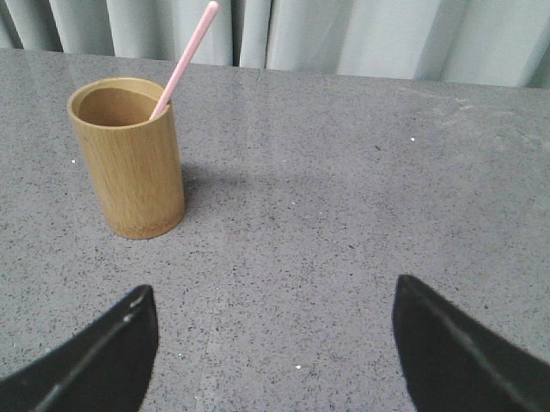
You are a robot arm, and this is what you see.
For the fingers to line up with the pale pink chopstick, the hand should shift 2.9 inches left.
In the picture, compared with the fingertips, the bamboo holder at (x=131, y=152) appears higher.
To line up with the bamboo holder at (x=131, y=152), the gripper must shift left.
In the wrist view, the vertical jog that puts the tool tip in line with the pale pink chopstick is 2.0 inches up.
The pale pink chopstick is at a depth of 12.7 inches.
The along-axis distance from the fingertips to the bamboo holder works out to 8.8 inches.
